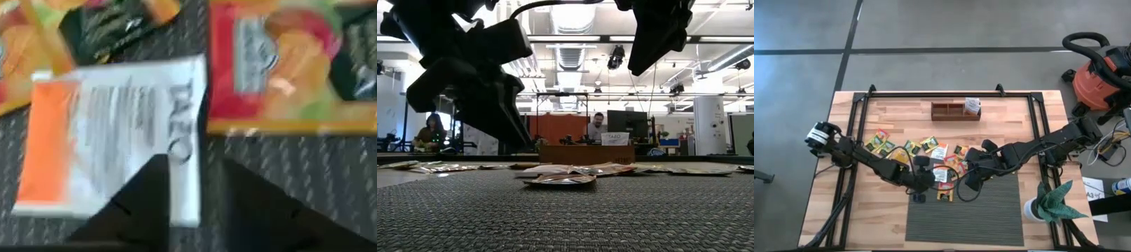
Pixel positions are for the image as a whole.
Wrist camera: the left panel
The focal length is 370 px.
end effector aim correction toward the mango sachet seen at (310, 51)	Right by 2 inches, up by 1 inch
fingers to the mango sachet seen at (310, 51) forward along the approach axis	2 inches
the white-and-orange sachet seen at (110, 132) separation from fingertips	2 inches
